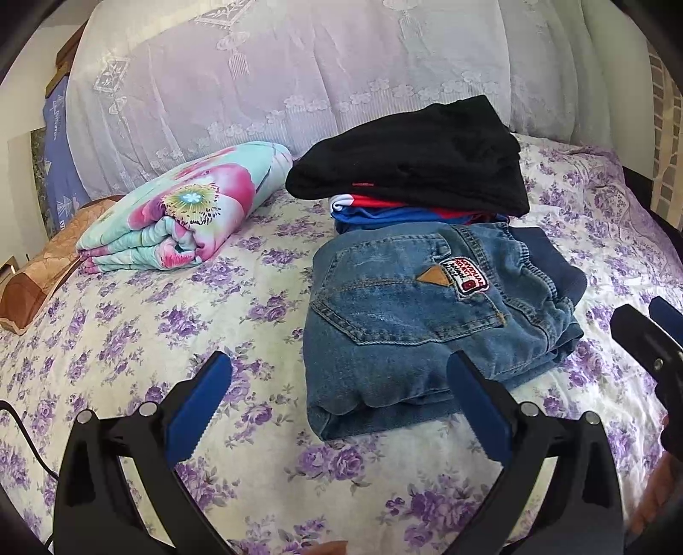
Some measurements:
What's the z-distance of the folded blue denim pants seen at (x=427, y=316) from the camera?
Approximately 0.161 m.

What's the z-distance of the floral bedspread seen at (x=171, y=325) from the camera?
Approximately 0.232 m.

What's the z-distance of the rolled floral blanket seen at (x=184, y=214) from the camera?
Approximately 0.302 m.

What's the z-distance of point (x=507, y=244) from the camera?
Approximately 0.188 m.

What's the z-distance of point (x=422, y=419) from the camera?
Approximately 0.150 m.

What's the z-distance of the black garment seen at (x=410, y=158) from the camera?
Approximately 0.236 m.

